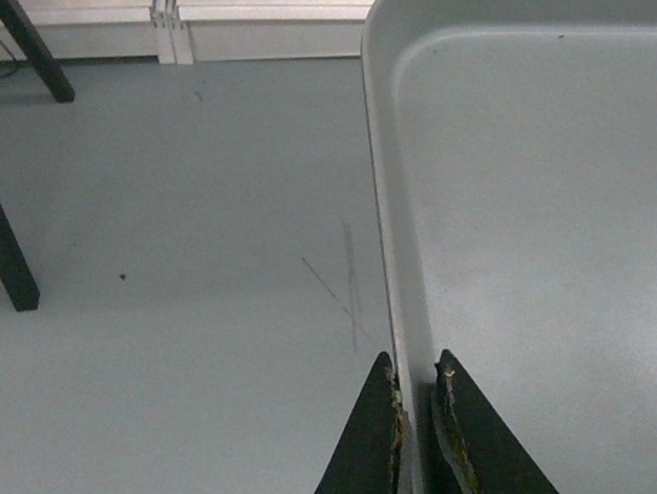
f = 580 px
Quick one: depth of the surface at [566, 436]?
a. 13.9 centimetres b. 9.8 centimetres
b
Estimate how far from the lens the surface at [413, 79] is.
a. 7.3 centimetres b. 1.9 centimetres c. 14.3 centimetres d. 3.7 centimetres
c
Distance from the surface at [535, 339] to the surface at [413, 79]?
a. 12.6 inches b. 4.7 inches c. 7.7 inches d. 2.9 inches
d
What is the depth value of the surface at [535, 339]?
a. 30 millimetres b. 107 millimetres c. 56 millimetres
b
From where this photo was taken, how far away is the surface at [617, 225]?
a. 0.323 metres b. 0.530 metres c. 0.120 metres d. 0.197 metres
c
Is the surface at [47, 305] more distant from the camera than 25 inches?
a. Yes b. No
a
